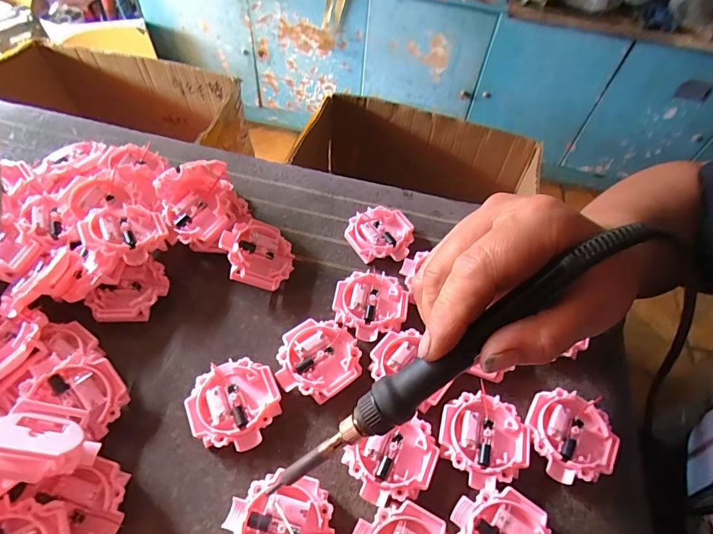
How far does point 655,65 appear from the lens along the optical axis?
1.072 metres

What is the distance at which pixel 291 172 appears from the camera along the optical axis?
0.398m

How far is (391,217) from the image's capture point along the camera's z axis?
354 mm

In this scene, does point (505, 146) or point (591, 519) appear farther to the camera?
point (505, 146)

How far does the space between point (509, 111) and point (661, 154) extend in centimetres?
47.4

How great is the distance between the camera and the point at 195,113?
86.7cm

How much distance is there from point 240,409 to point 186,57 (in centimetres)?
145.6

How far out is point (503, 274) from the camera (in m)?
0.168

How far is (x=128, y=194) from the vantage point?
1.074 ft

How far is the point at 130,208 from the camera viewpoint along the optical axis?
31.4cm

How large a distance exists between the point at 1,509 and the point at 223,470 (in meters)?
0.101

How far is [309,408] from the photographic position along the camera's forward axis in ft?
0.866

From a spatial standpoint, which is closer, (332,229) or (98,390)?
(98,390)

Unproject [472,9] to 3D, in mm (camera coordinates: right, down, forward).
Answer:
(294, -647, 1066)

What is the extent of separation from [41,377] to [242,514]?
5.53 inches

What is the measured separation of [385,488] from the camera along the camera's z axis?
229mm

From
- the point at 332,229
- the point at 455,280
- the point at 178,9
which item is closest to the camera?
the point at 455,280

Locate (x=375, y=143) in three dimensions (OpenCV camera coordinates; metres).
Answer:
(0.039, -0.243, 0.834)

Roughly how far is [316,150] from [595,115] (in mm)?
875

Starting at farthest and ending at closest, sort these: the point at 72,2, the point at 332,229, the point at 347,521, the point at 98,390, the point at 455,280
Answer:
the point at 72,2, the point at 332,229, the point at 98,390, the point at 347,521, the point at 455,280

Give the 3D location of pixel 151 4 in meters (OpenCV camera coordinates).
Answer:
(-0.602, -0.773, 1.274)

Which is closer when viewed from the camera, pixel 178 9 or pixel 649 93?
pixel 649 93

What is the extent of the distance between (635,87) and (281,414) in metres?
1.312
